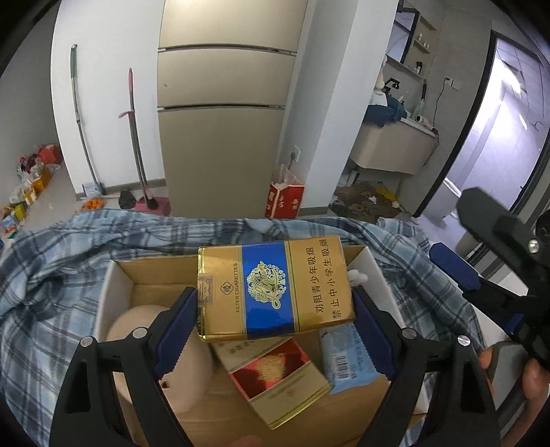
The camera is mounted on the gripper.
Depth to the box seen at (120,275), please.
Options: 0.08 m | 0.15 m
0.15 m

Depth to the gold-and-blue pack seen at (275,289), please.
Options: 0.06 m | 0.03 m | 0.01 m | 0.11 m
0.11 m

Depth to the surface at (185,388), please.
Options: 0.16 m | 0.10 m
0.10 m

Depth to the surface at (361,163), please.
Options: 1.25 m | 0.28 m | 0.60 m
1.25 m

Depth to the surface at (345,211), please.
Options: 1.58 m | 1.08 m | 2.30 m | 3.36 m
1.58 m

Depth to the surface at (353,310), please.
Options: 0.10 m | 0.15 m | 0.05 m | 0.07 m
0.10 m

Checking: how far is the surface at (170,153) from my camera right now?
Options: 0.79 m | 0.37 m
0.79 m

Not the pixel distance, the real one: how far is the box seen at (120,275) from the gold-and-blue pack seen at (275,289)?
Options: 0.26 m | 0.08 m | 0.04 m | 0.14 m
0.14 m

